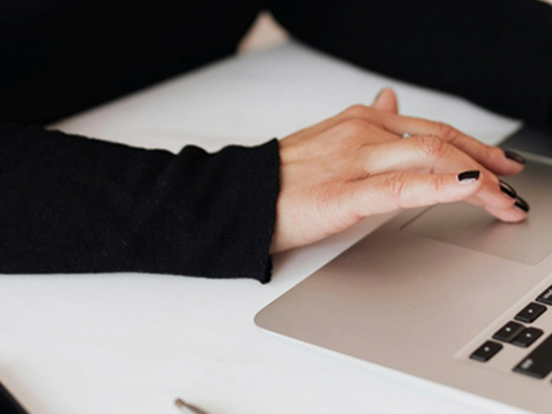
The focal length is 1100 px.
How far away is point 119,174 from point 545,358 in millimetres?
293

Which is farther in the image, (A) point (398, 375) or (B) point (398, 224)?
(B) point (398, 224)

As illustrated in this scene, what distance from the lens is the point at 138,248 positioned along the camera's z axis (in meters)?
0.66

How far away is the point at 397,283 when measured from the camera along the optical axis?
2.05ft

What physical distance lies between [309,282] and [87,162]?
0.16 metres

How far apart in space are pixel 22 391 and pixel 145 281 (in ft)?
0.39

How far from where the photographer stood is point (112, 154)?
0.70 meters

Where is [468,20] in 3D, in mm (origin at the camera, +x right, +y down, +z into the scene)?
(163, -158, 928)

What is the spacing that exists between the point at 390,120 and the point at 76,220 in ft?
0.72

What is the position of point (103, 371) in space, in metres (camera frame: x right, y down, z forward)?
(-0.09, 0.09, 0.58)

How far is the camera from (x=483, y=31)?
91cm

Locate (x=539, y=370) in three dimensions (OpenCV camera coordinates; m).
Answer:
(0.13, 0.08, 0.53)

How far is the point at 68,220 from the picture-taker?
0.67 meters

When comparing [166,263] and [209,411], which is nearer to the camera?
[209,411]

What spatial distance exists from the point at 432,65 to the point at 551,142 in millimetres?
143

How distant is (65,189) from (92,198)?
0.06ft

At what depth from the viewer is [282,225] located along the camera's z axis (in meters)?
0.67

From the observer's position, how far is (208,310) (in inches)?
25.0

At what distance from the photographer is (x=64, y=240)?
0.67 m

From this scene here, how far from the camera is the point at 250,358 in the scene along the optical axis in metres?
0.59

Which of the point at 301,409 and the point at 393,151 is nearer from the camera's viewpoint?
the point at 301,409
